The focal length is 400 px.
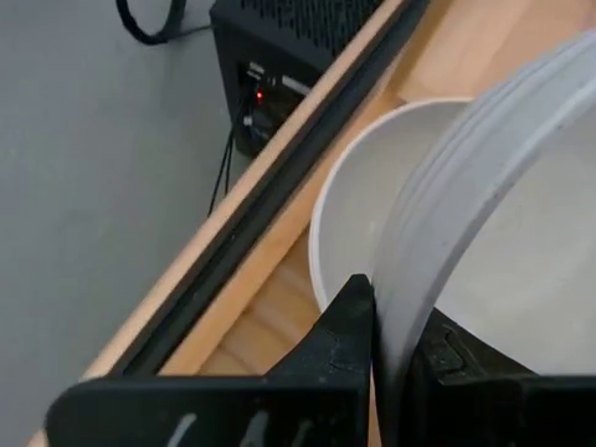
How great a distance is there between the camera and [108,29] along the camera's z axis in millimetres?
1189

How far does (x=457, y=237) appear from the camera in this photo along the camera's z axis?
0.06 m

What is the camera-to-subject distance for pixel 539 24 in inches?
12.42

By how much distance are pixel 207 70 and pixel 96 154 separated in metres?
0.38

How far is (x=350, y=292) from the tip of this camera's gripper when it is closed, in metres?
0.02

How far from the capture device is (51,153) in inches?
43.49

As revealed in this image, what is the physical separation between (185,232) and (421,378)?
1066 mm

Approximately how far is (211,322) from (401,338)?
0.18 meters

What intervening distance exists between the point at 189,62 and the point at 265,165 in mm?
1060

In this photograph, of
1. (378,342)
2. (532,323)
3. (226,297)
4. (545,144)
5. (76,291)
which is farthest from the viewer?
(76,291)

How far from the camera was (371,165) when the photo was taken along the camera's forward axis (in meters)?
0.20

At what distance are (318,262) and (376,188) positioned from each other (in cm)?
5.5

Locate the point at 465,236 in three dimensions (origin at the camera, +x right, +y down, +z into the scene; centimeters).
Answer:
(2.8, 0.2, 6.4)

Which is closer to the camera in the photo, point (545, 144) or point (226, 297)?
point (545, 144)

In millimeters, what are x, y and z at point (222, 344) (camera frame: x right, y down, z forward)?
(-43, 71, 239)

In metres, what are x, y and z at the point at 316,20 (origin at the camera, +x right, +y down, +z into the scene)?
(0.029, -0.309, 0.613)

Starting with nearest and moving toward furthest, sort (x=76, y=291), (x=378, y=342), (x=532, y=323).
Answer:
1. (x=378, y=342)
2. (x=532, y=323)
3. (x=76, y=291)

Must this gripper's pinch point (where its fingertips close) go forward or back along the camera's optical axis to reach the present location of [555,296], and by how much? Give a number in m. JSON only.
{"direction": "forward", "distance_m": 0.030}

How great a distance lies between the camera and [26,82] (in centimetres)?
114.1

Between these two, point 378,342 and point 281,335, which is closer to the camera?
point 378,342

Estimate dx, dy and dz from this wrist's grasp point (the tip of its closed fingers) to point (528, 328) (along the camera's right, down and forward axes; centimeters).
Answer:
(6.3, 1.8, 3.0)

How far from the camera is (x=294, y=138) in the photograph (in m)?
0.26

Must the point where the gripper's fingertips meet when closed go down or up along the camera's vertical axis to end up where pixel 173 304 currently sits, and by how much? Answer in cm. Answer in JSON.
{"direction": "down", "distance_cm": 2.6}

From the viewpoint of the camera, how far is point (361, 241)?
211 mm

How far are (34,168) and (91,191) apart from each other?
15.3cm

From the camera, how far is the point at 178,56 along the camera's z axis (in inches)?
46.75

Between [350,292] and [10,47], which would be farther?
[10,47]
